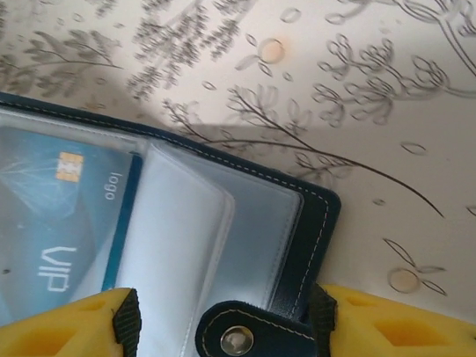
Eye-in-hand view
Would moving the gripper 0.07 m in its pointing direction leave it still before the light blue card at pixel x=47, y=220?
no
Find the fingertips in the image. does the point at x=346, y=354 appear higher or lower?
lower
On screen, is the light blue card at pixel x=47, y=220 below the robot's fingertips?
no
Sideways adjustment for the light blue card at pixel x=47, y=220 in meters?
left by 0.068
